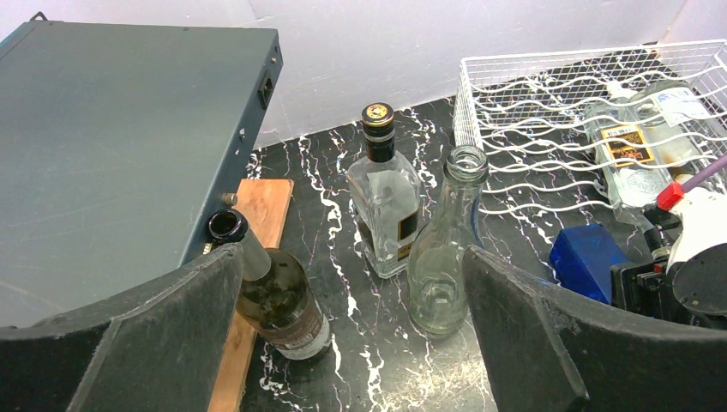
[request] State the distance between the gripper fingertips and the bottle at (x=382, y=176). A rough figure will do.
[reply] 9 in away.
